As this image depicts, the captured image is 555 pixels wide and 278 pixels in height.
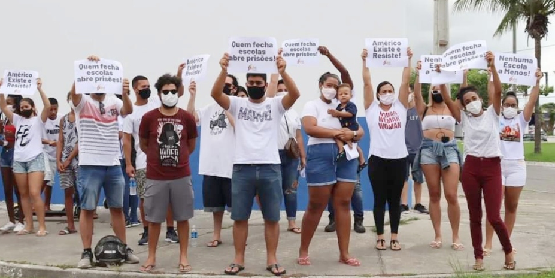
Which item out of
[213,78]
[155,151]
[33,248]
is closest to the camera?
[155,151]

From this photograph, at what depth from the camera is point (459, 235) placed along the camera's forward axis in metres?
7.02

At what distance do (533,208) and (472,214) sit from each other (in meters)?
5.11

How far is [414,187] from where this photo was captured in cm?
928

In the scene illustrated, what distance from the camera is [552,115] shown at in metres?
51.1

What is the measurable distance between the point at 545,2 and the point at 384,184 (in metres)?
18.2

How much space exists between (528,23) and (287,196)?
18.1 m

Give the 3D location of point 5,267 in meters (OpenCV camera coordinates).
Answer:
(-2.84, 1.34, 5.67)

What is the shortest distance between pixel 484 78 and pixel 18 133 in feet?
148

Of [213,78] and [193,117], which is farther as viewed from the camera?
[213,78]

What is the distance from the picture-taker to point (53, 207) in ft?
33.0

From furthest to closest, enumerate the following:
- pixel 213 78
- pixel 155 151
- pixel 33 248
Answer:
pixel 213 78 → pixel 33 248 → pixel 155 151

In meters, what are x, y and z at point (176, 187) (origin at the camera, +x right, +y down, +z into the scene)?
(-0.98, 0.47, 5.30)

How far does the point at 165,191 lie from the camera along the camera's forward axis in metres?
5.26

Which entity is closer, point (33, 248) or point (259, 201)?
point (259, 201)

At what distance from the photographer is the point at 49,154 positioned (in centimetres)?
817

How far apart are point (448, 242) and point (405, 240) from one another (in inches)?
20.1

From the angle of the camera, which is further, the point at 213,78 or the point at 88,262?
the point at 213,78

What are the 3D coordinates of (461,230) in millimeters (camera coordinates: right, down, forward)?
(2451, 1222, 7301)

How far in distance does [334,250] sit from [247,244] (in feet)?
3.53

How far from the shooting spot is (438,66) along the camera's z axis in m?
5.93

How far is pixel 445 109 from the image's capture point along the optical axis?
21.2ft

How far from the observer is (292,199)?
23.6ft
